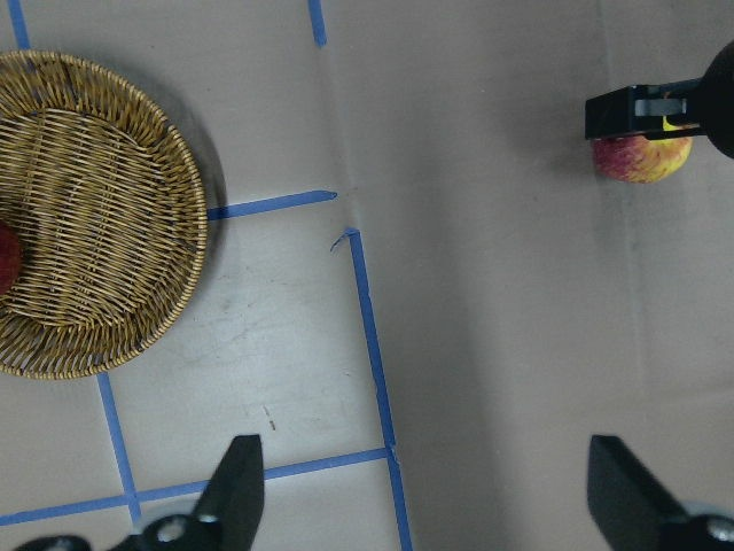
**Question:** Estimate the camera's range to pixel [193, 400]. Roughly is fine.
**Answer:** Approximately 0.47 metres

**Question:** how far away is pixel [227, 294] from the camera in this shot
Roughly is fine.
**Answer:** Approximately 0.46 metres

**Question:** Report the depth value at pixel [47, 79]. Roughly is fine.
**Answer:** Approximately 0.40 metres

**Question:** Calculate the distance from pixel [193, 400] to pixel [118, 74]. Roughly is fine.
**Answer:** Approximately 0.28 metres

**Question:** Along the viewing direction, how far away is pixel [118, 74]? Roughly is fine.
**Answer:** Approximately 0.43 metres

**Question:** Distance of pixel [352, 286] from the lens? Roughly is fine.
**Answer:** Approximately 0.46 metres

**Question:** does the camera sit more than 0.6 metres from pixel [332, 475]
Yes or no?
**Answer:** No

